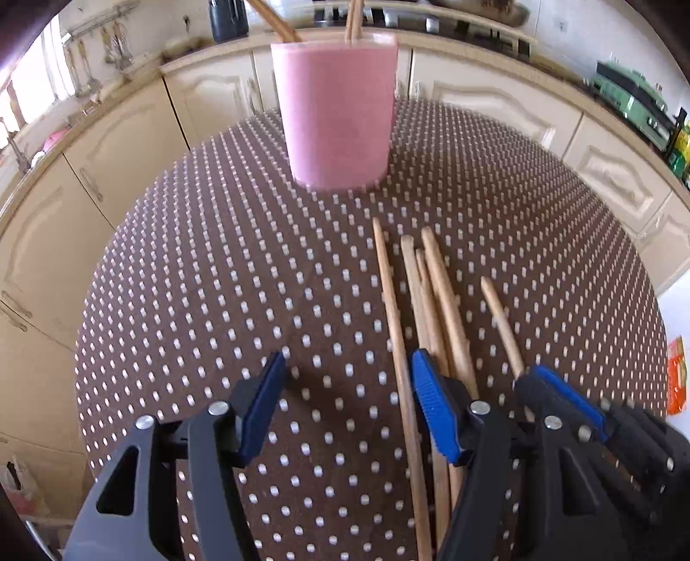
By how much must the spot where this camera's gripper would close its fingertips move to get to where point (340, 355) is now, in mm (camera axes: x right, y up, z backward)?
(-3, 2, 2)

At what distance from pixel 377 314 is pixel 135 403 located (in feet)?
0.510

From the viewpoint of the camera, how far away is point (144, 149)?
0.606m

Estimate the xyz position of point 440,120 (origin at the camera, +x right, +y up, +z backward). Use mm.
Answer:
(111, 202, -257)

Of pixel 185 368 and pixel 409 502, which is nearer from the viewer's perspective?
pixel 409 502

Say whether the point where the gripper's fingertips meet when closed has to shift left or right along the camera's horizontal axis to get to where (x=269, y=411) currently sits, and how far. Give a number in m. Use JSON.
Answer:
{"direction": "left", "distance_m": 0.030}

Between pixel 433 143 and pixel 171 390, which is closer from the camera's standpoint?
pixel 171 390

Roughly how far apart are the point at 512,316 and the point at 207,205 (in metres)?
0.234

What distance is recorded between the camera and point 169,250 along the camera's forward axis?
0.165 m

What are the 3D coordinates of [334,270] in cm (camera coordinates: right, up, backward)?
(-0.8, 1.1, -15.3)

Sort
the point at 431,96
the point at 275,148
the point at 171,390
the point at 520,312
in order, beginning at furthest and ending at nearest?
the point at 431,96
the point at 275,148
the point at 520,312
the point at 171,390

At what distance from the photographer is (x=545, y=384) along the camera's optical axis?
0.090 meters

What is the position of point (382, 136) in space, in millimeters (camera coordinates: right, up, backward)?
(24, 103, -158)

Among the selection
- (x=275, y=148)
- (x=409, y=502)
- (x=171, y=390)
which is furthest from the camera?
(x=275, y=148)

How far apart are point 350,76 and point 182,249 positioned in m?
0.158

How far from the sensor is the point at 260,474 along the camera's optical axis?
98mm

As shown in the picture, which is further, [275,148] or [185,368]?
[275,148]

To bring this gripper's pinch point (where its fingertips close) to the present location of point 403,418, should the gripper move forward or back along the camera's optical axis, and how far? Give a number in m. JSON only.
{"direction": "back", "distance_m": 0.021}

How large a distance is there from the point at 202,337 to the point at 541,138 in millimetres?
698

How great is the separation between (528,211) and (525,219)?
0.012m

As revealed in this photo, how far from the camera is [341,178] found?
0.173 m

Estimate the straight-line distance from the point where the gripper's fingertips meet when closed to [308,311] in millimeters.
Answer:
32

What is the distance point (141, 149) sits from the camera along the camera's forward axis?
59.6 centimetres

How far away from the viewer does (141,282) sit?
149mm

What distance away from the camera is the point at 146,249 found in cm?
16.6

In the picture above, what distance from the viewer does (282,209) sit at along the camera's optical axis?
177 mm

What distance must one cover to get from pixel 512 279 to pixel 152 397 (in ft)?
0.759
